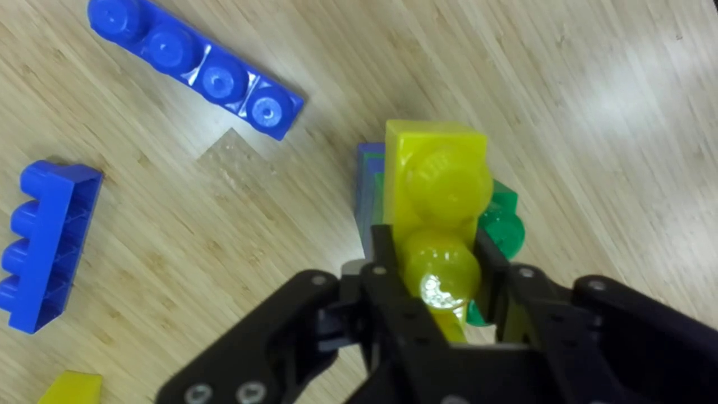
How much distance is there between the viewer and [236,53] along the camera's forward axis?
0.282 metres

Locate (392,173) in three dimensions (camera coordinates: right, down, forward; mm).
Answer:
(13, -11, 151)

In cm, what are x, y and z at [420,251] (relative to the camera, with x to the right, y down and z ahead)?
(2.1, 1.6, 14.0)

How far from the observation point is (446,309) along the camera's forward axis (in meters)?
0.141

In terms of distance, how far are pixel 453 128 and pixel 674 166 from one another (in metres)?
0.291

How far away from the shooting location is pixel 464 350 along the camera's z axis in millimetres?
94

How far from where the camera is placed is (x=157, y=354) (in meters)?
0.354

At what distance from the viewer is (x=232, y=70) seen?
0.767 ft

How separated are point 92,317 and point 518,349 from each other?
35.7 centimetres

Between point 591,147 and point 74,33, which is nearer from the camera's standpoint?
point 74,33

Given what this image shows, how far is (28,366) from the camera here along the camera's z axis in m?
0.346

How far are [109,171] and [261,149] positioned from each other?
0.364 feet

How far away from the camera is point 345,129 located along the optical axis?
305 millimetres

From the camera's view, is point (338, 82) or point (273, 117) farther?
point (338, 82)

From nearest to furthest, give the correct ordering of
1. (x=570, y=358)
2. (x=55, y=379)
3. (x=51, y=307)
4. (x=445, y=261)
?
(x=570, y=358)
(x=445, y=261)
(x=51, y=307)
(x=55, y=379)

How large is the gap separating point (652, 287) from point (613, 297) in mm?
331

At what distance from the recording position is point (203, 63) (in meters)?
0.236

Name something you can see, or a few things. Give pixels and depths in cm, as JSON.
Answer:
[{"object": "yellow brick", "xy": [443, 168], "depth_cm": 13.8}, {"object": "blue block", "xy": [48, 242], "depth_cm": 28.1}]
